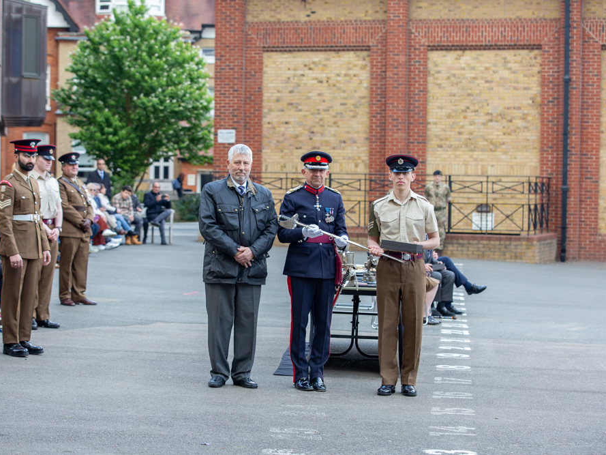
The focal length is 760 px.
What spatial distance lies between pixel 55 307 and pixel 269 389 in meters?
5.16

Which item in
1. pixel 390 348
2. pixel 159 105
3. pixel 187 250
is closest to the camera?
pixel 390 348

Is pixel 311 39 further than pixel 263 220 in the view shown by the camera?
Yes

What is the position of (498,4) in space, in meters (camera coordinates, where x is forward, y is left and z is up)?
(20.50, -5.25, 5.98)

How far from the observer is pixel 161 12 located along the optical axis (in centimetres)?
4636

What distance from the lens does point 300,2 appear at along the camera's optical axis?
21203 millimetres

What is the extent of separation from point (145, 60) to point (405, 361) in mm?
33162

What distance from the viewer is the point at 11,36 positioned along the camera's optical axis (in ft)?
64.1

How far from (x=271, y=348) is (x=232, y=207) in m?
2.40

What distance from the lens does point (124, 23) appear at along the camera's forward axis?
124 ft

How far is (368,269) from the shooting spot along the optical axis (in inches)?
288

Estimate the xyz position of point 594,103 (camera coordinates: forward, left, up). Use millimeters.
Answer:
(20170, -7683, 3274)

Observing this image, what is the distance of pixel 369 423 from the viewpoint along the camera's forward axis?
5628mm

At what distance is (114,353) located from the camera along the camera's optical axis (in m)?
7.90

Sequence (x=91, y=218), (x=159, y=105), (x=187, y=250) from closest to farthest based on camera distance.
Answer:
1. (x=91, y=218)
2. (x=187, y=250)
3. (x=159, y=105)

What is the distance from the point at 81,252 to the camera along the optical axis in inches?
432

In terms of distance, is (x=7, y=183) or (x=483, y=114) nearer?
(x=7, y=183)

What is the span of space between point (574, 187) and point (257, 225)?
1557 centimetres

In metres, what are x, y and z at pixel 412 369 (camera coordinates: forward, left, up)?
(6.60, -0.94, -1.22)

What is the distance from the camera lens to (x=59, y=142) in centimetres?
4219

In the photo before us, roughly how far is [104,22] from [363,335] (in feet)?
112

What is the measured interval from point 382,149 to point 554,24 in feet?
18.4

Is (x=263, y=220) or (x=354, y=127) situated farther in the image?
(x=354, y=127)
